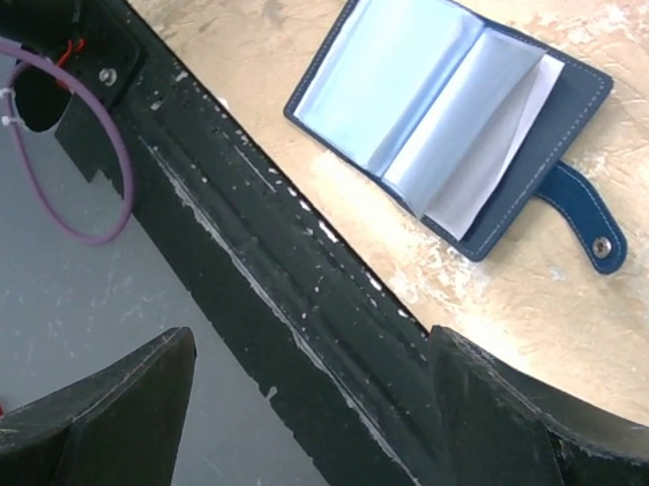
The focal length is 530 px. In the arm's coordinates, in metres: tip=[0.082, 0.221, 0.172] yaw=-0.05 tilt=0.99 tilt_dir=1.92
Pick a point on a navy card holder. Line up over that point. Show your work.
Navy card holder: pixel (454, 108)
Where the gripper would land: (466, 308)
Gap right in the image ≈ 0.000 m
Gap up in the image ≈ 0.104 m
Image right, in the arm's axes = (cos(yaw), sin(yaw)) = (cos(-0.05), sin(-0.05)) = (0.999, -0.050)
Image up, in the arm's axes = (-sin(yaw), cos(yaw)) = (0.050, 0.999)
Move = gap right · image right + gap up · image up = 0.000 · (0.999, -0.050) + 0.104 · (0.050, 0.999) = (0.005, 0.104) m
Goal = tip + move = (0.082, 0.221) + (0.005, 0.104) = (0.087, 0.325) m
Distance to move = √(0.005² + 0.104²) = 0.104 m
Already lined up (within 0.02 m)? 0.104 ≥ 0.02, so no
